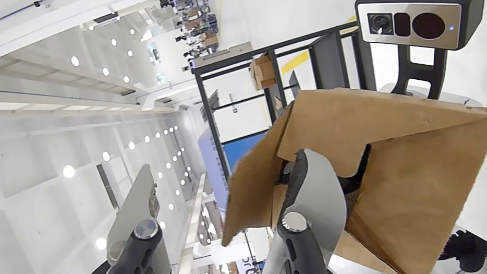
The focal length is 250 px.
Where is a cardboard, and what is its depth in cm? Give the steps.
Pixel: (263, 75)
Edges: (257, 58), (267, 87)
Size in the image = sqrt((267 - 257)^2 + (87 - 58)^2) = 31 px
Actual size: about 16.5 cm
Distance = focal length * actual size / size in the image = 250 * 16.5 / 31 = 133.1 cm
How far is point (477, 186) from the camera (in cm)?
36.3
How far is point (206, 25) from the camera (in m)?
4.884
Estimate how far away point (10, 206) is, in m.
2.948
